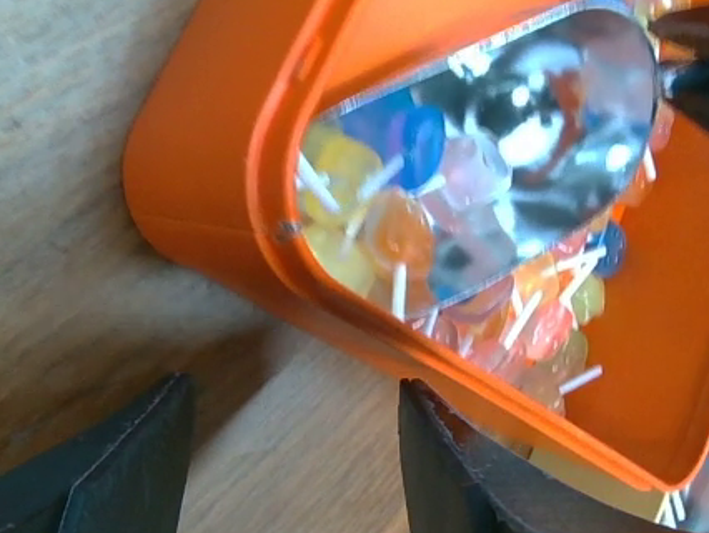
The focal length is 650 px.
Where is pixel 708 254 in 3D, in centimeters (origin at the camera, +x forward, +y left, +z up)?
(23.5, -12.6, 0.4)

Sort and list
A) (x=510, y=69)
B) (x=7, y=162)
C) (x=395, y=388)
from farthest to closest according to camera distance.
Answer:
(x=395, y=388), (x=510, y=69), (x=7, y=162)

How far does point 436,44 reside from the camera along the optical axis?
0.602 feet

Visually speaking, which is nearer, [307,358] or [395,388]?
[307,358]

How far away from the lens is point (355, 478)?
0.623 ft

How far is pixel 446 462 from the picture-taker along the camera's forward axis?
9.4 centimetres

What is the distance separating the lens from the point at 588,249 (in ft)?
0.764

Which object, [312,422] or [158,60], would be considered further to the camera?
[312,422]

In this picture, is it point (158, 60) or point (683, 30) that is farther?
point (683, 30)

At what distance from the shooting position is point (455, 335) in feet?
0.632

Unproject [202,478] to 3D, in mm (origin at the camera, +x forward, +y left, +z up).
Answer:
(156, 37, -52)

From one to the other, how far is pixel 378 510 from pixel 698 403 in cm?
11.0

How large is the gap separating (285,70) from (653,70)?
0.118 m

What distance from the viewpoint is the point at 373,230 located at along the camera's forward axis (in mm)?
164

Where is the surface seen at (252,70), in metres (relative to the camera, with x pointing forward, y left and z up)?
(0.103, 0.016, 0.031)

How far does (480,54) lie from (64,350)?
119 mm

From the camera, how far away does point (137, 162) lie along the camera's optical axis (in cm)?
12.5

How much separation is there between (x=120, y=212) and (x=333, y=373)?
0.243 ft

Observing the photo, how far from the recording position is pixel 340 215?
0.159 meters

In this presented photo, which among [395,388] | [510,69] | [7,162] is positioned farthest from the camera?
[395,388]

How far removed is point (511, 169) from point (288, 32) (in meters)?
0.091

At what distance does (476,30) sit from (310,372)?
0.362 feet

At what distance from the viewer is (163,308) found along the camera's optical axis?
145mm
